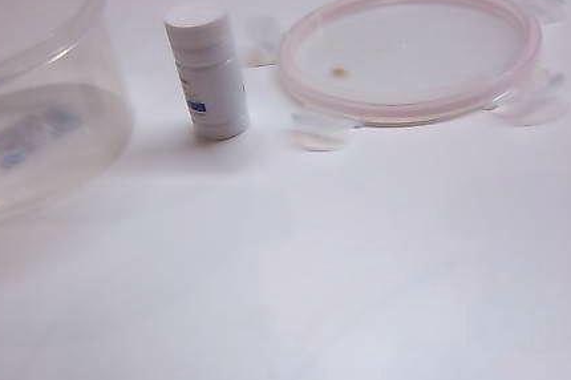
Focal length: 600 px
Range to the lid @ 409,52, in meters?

0.366 m

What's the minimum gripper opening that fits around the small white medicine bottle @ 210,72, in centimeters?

3.2 cm

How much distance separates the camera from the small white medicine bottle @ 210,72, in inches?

11.9 in

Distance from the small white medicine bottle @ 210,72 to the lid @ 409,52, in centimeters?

13.3 cm

